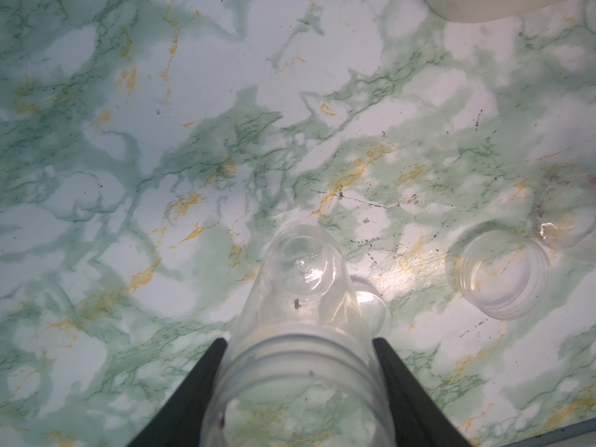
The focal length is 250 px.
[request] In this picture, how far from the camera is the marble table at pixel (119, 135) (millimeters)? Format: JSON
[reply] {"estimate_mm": 182}
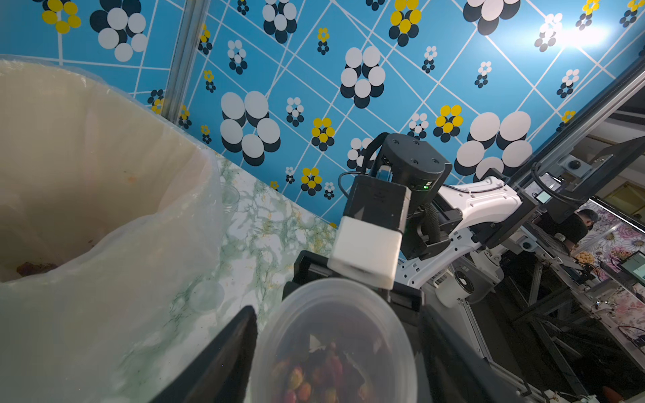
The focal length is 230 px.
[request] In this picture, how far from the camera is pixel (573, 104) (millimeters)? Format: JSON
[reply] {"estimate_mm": 607}
